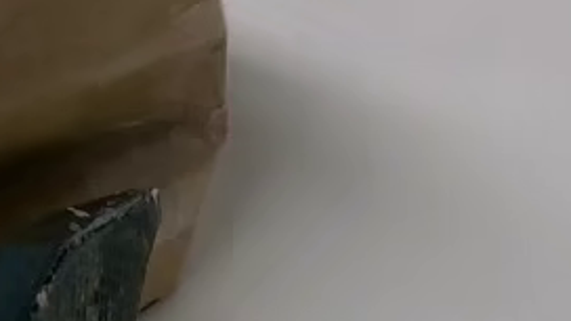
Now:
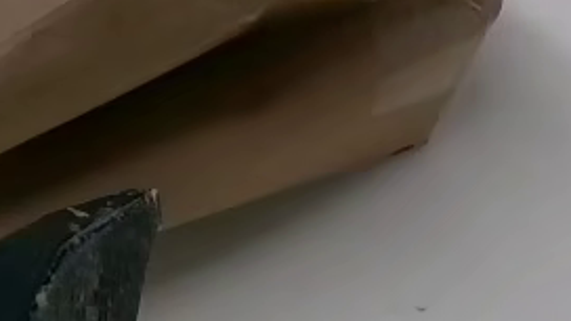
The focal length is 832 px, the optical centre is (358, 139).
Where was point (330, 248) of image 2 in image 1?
out of view
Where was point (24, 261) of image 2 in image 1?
on the gripper
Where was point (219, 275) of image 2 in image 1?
out of view
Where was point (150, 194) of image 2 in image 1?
on the gripper
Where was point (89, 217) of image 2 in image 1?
on the gripper
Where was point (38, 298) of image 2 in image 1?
on the gripper
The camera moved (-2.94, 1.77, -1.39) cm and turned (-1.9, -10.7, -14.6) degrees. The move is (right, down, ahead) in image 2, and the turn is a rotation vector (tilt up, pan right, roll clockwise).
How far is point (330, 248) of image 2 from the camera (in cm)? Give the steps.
Same point in image 1: out of view, so can't triangulate
Estimated depth: about 18.1 cm
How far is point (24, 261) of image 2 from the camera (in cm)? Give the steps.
Same point in image 1: it moves with the camera, so can't triangulate
Estimated depth: about 7.6 cm
